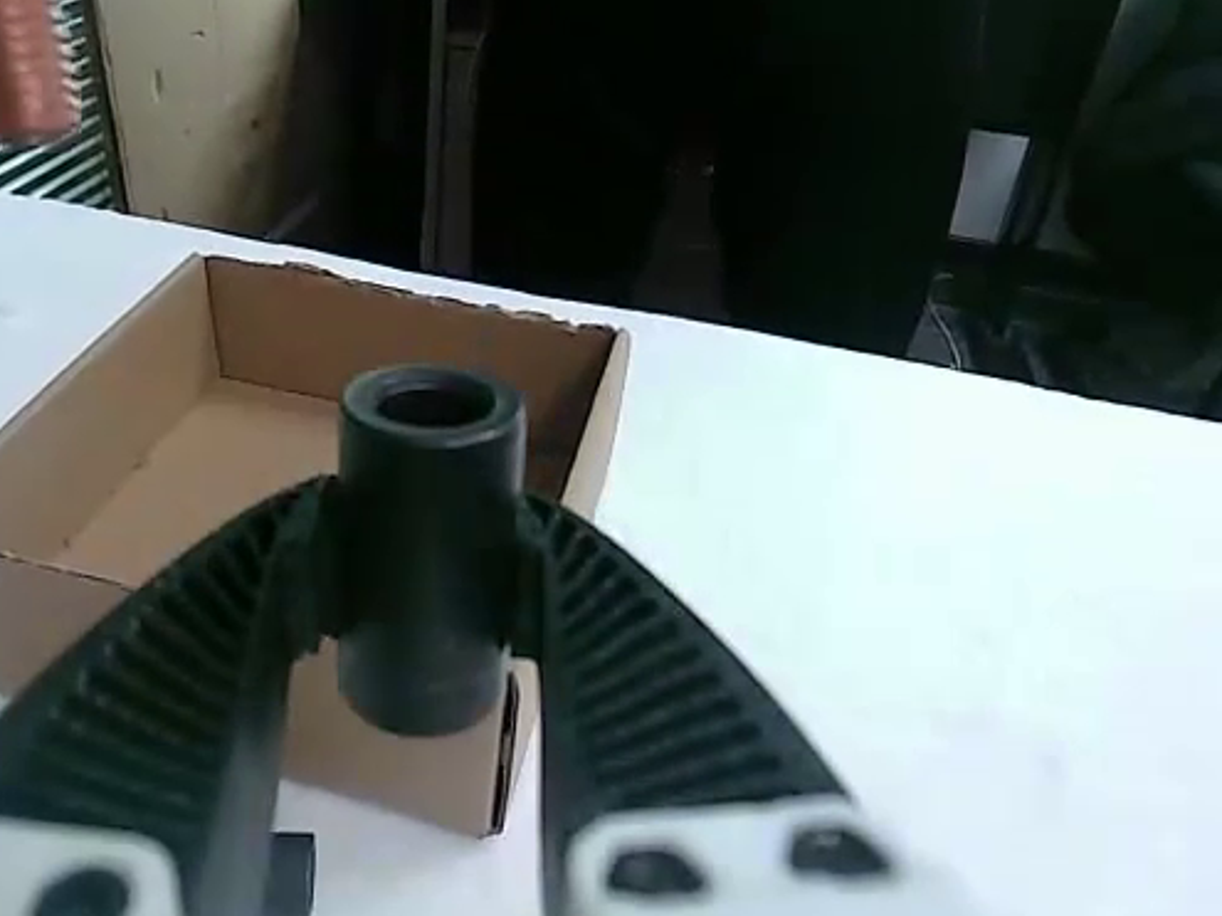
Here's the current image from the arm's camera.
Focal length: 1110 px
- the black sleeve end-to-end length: 44 mm
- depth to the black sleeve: 127 mm
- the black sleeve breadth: 19 mm
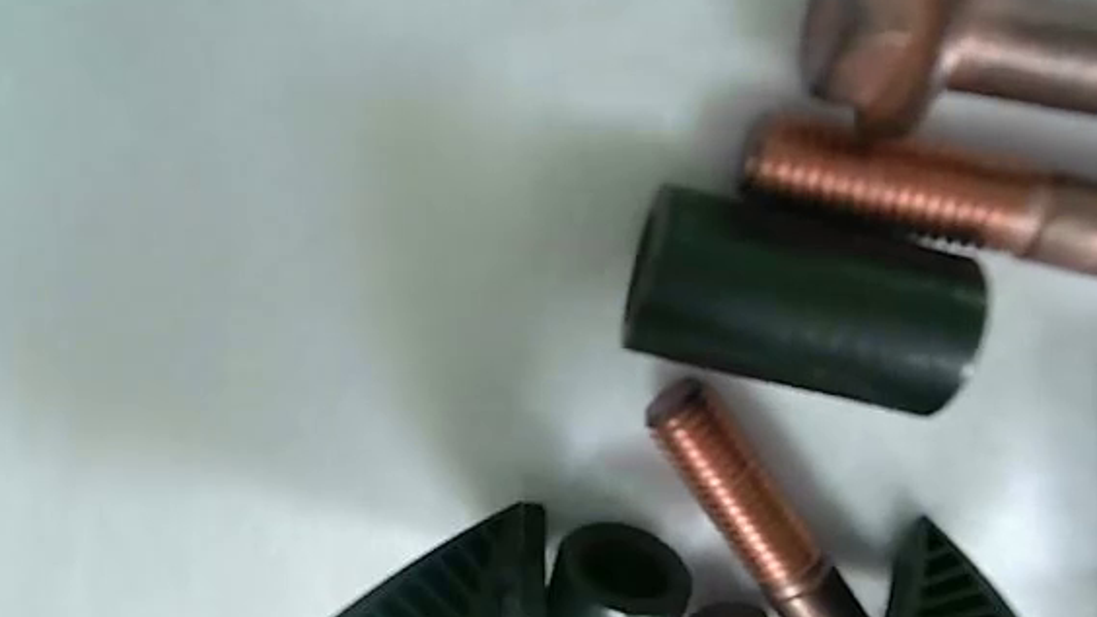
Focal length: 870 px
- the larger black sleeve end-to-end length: 39 mm
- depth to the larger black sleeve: 99 mm
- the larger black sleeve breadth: 20 mm
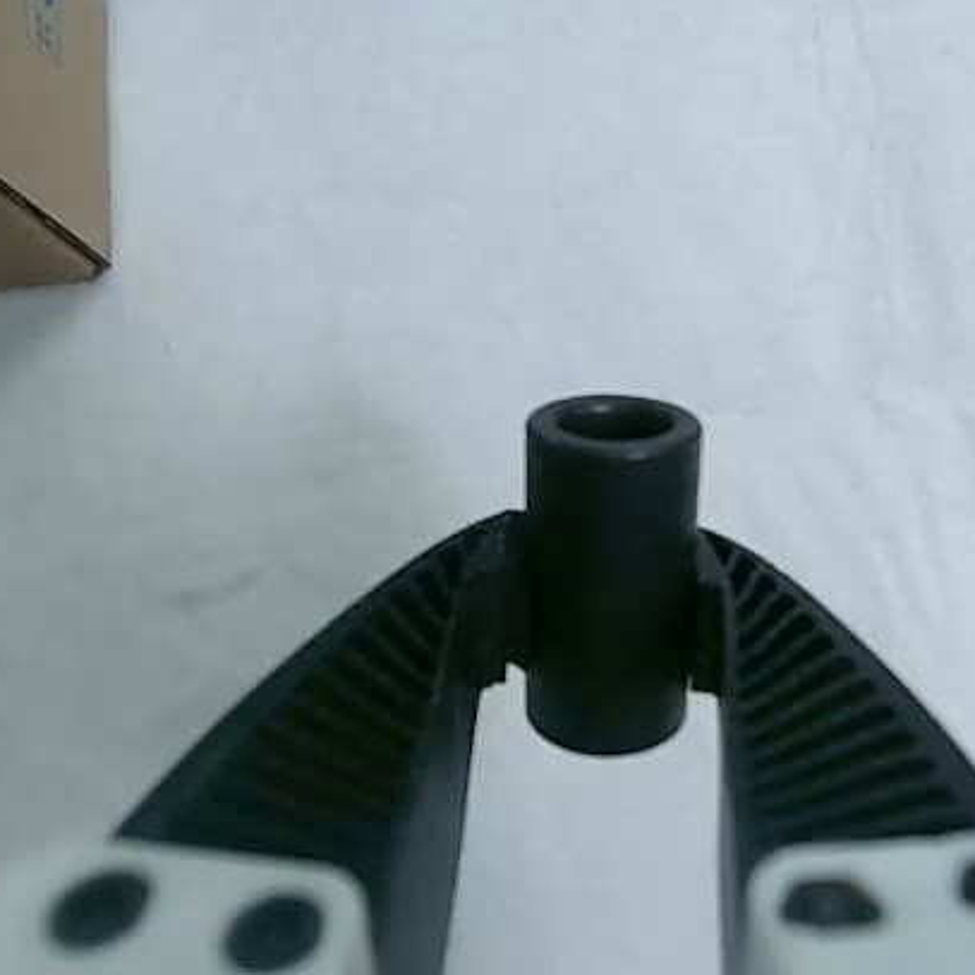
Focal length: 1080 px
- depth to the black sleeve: 123 mm
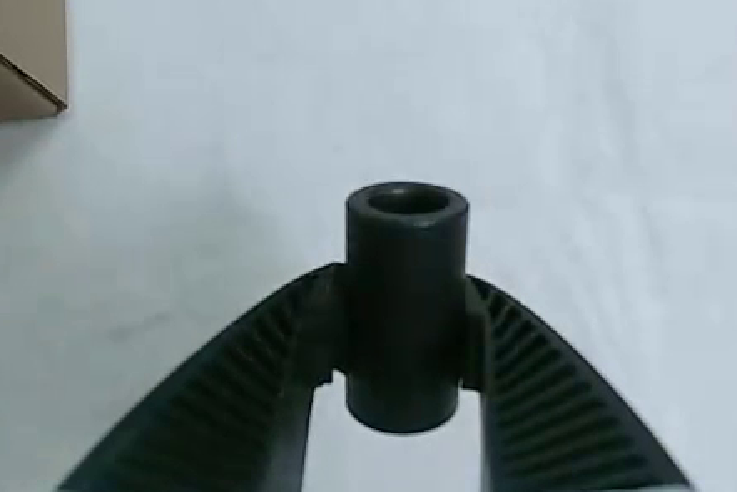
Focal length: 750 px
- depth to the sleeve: 120 mm
